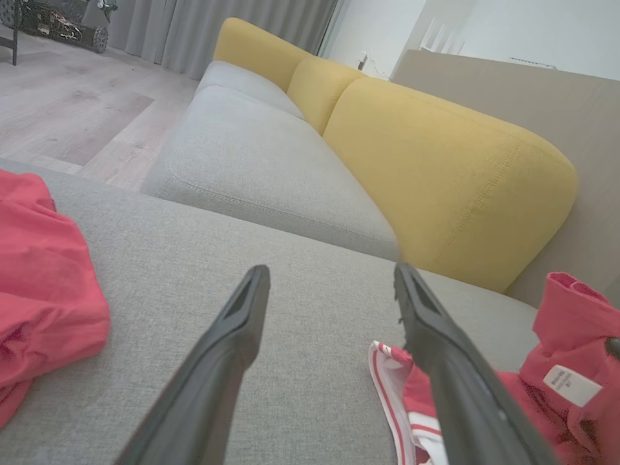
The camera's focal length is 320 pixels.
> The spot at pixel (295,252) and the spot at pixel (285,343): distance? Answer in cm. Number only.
16.5
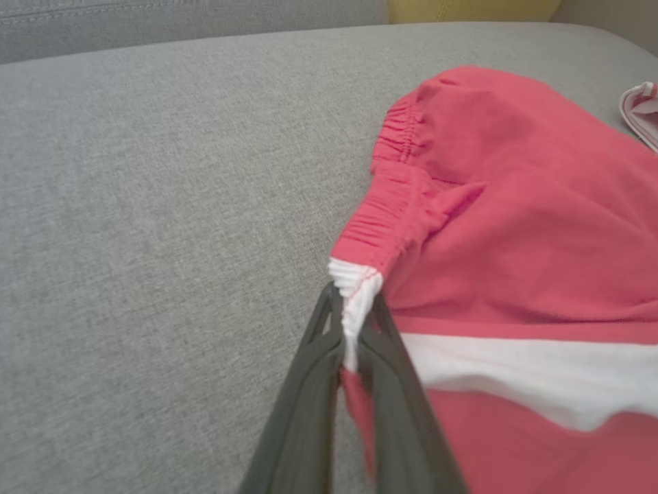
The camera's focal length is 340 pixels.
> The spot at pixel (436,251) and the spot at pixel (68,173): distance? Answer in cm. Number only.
15.8
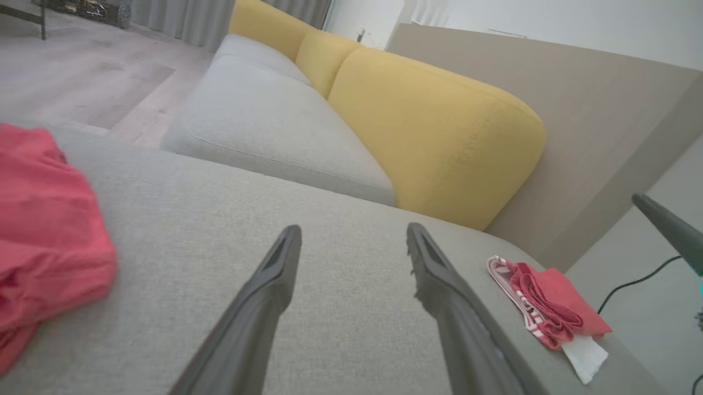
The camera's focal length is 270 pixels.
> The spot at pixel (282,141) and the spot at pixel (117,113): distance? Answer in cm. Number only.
98.0
